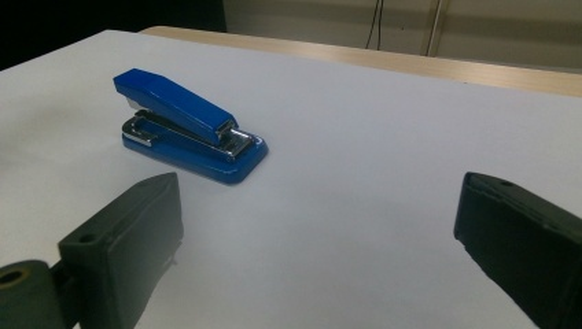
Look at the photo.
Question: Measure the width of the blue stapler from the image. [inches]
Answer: 2.3 inches.

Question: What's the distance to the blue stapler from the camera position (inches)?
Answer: 9.3 inches.

